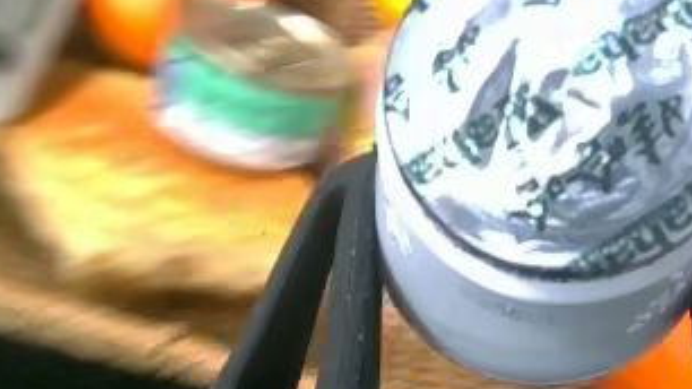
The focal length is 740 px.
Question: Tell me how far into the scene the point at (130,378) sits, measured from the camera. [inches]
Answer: 11.6 inches

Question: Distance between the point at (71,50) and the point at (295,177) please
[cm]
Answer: 9.9 centimeters

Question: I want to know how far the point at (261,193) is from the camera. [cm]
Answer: 26.4 centimeters

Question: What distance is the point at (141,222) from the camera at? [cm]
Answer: 25.5 centimeters

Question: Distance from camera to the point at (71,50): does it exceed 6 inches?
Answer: yes

